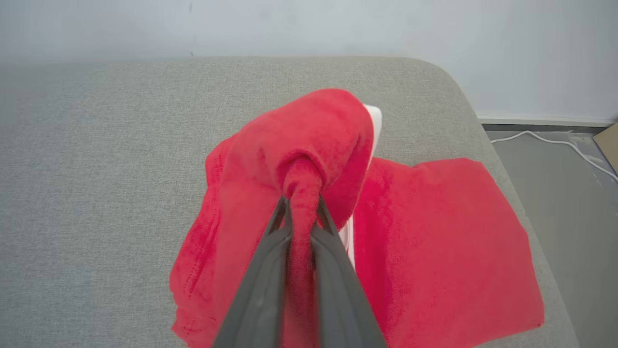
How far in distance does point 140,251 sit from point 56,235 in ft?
0.259

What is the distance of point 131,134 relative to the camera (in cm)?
24.9

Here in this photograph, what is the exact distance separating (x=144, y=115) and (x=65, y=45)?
0.363 metres

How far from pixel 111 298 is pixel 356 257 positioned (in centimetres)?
19.8

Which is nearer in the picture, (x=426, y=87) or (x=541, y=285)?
(x=541, y=285)

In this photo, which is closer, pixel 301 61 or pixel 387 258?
pixel 387 258

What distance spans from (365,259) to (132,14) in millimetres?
528

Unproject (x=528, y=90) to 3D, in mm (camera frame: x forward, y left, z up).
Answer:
(583, -561, 212)

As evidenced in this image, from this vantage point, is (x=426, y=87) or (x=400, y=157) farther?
(x=426, y=87)

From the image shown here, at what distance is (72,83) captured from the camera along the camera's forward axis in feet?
0.948

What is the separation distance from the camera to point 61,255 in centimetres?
19.0

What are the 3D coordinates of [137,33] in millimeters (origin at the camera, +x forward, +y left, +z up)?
(418, 311, 256)

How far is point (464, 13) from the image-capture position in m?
0.421

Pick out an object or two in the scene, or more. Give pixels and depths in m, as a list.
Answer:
- red garment [435, 242]: 0.196 m

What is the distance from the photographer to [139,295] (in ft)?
0.606

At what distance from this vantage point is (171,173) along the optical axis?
0.231 metres

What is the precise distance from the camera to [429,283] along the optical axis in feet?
0.596

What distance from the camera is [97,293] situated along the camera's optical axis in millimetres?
182
